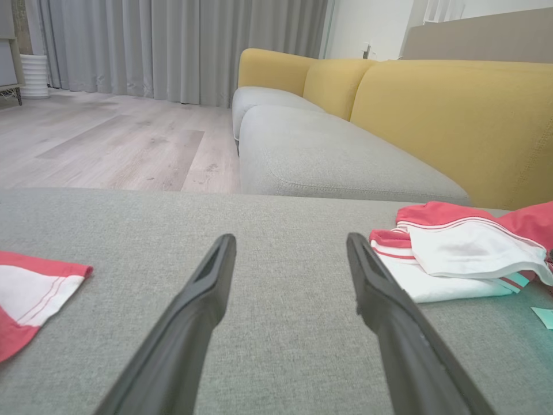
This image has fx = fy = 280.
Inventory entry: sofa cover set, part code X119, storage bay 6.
Which is the far one, the yellow backrest @ (485,114) or the spot at (71,29)? Answer in a sentence. Answer: Between the yellow backrest @ (485,114) and the spot at (71,29), the greater distance from the camera belongs to the spot at (71,29).
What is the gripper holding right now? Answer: Nothing; its jaws are open.
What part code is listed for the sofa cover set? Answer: The part code listed is X119.
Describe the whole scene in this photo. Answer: Two dark gripper fingers reach over a grey cushioned surface with pieces of red and white fabric lying to the left and right. Behind it is a sofa with grey seats and a mustard yellow back. Farther away are a pale wood-look floor and long grey curtains.
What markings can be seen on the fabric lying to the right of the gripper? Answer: It has red and white areas with thin stripes along the edges.
